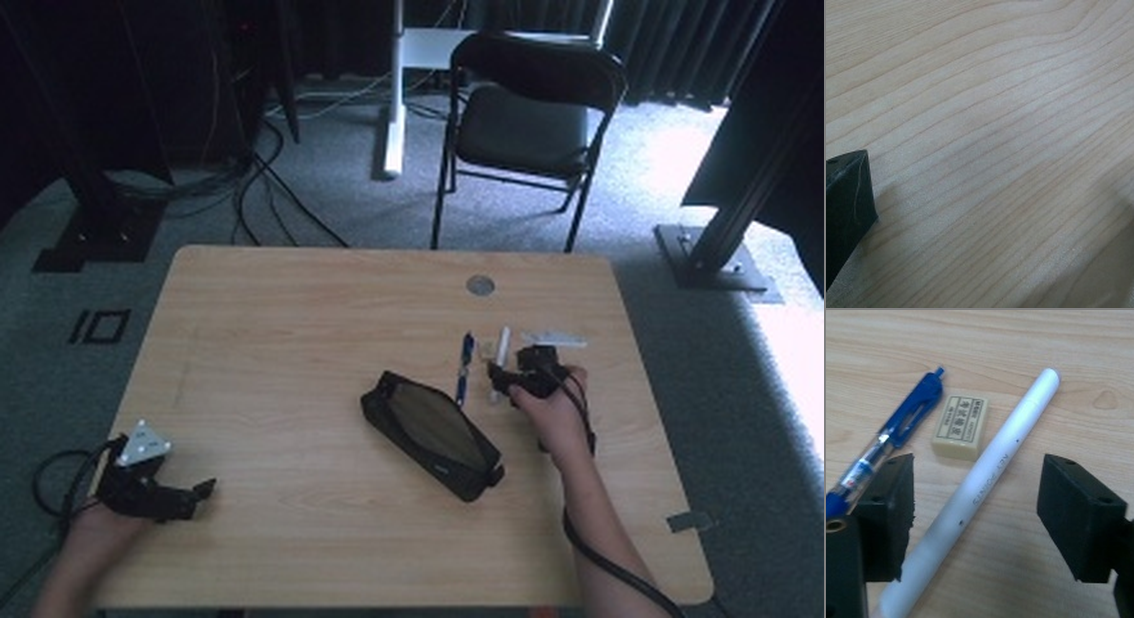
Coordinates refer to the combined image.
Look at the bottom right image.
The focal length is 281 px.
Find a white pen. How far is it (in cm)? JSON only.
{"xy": [992, 470], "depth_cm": 12.6}
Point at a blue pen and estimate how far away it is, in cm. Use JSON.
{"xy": [889, 442], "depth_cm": 14.3}
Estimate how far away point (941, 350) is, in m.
0.188
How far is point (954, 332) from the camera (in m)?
0.197
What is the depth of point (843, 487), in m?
0.128
